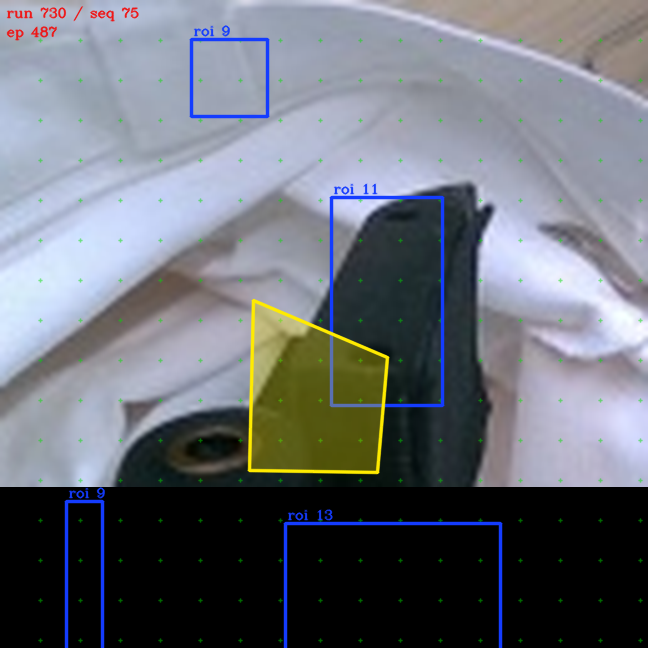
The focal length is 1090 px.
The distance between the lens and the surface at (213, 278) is 26 cm.
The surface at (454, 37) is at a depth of 19 cm.
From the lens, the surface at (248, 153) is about 22 cm away.
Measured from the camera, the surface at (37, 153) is 21 cm away.
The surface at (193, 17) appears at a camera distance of 20 cm.
